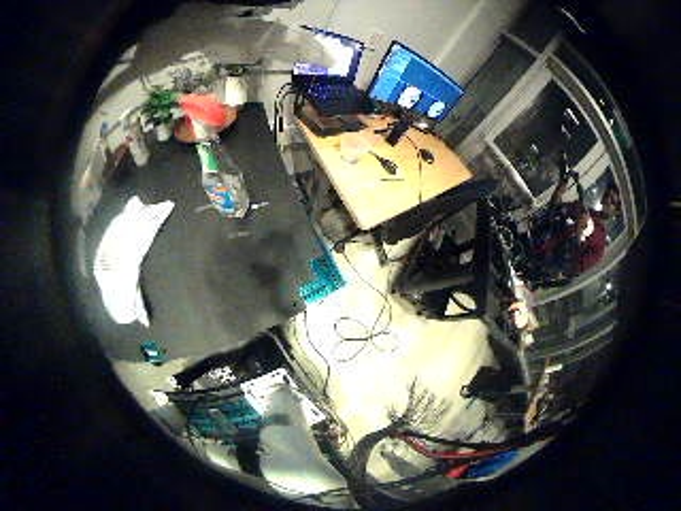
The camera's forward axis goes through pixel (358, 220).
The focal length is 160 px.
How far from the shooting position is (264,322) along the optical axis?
24.8 cm

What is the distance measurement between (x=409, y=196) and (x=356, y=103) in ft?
1.575

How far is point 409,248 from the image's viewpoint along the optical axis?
4.949 ft

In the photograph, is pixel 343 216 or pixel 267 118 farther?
pixel 343 216

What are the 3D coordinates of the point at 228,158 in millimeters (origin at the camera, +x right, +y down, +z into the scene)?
(-230, -97, 214)

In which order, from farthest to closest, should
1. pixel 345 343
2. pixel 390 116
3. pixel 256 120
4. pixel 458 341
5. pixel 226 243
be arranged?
pixel 458 341, pixel 390 116, pixel 345 343, pixel 256 120, pixel 226 243

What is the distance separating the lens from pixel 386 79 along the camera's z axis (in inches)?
28.47

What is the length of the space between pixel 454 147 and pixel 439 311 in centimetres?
153.7

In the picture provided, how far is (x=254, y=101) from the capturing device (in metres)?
0.586

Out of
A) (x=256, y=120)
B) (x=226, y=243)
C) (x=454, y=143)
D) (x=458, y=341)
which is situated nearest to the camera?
(x=226, y=243)

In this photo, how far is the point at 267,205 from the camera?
37.5cm

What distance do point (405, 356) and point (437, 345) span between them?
376 mm

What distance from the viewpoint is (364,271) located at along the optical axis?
1.237 metres

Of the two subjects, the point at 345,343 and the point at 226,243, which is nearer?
the point at 226,243

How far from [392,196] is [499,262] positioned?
22.99 inches

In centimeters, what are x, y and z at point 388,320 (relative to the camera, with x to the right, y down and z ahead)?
(20.5, 82.4, 109.7)

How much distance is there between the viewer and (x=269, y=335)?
588mm

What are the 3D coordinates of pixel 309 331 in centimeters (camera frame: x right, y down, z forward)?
(-34.2, 75.6, 86.3)

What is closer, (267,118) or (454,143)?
(267,118)

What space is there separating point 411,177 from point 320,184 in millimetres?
452

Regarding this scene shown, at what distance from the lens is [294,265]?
0.334 meters

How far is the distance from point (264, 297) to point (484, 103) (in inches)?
85.40

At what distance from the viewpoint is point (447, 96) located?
1.008 meters
